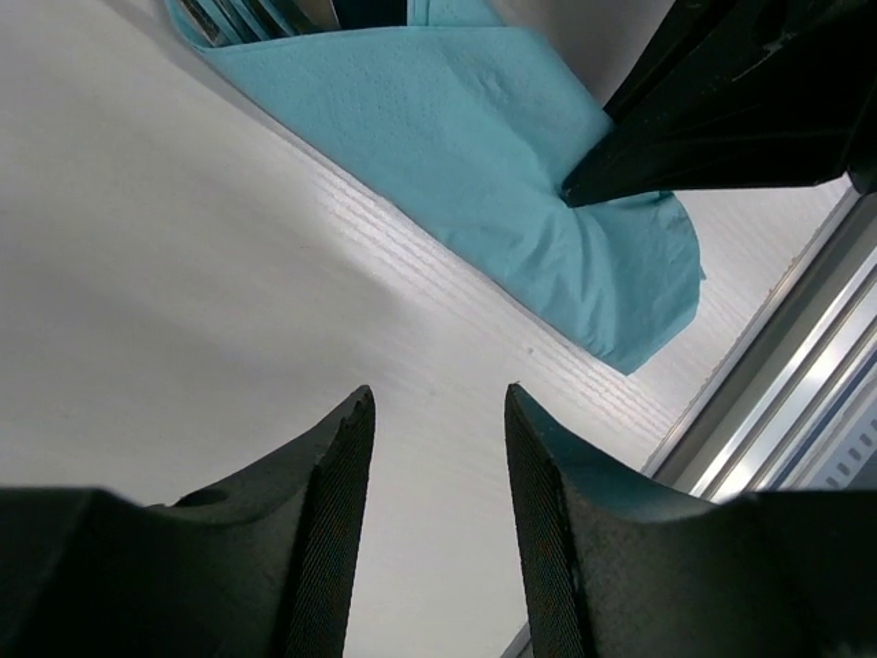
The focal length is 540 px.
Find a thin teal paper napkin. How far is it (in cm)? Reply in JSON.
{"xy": [455, 113], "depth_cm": 16.2}
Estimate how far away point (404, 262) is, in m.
0.187
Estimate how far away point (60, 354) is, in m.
0.155
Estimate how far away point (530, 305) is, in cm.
20.9
